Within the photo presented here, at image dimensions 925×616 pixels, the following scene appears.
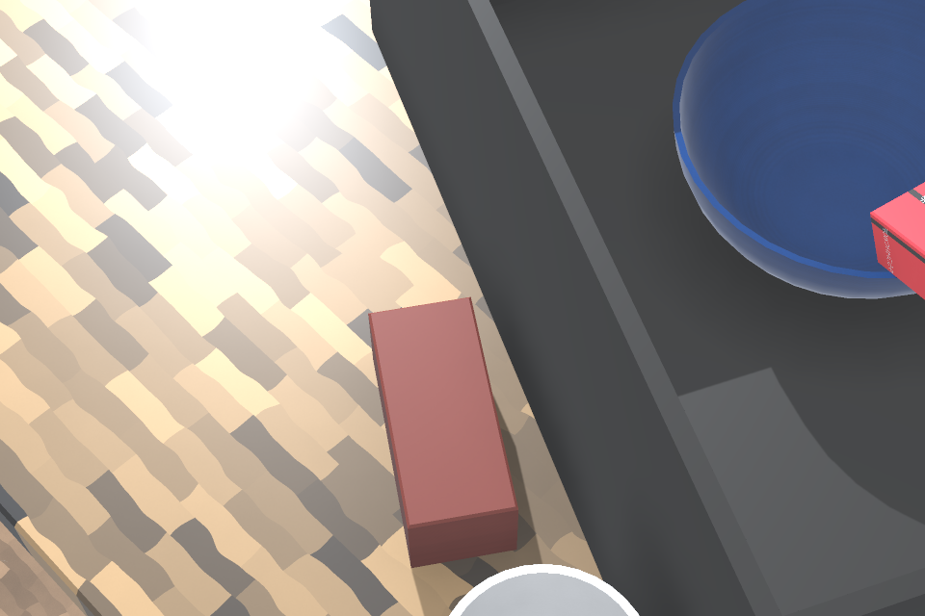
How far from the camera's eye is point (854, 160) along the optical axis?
0.751 meters

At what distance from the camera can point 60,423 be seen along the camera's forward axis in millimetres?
691

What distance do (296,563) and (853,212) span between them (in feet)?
0.957

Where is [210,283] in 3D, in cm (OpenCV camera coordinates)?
(-11.1, -1.1, 72.7)

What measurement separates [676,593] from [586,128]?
0.287 meters

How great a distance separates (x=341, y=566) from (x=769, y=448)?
7.14 inches

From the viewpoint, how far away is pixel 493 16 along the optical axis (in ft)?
1.912

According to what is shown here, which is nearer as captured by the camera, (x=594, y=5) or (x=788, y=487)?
(x=788, y=487)

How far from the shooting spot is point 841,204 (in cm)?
73.8

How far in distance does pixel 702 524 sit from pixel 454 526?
0.524 feet

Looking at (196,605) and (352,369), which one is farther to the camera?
(352,369)

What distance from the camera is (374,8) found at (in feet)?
2.557

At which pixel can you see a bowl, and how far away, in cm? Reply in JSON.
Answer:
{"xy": [806, 134], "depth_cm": 75.7}

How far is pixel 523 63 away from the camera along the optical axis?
0.789 meters

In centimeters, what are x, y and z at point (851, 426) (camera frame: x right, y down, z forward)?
(16.1, 4.9, 68.3)

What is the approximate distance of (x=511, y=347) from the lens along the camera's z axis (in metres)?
0.695

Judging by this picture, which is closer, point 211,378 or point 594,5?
point 211,378

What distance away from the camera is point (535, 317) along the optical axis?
631mm
